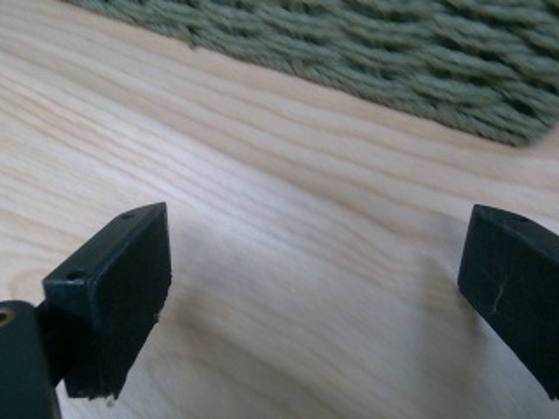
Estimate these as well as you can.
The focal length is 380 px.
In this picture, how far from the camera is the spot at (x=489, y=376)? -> 93 mm from the camera.
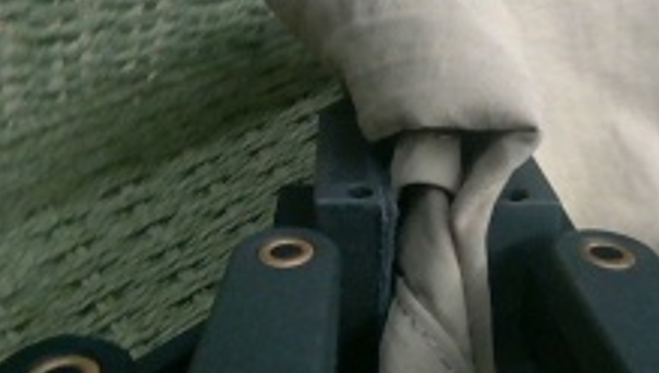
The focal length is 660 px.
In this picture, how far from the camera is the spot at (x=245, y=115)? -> 258 mm from the camera.
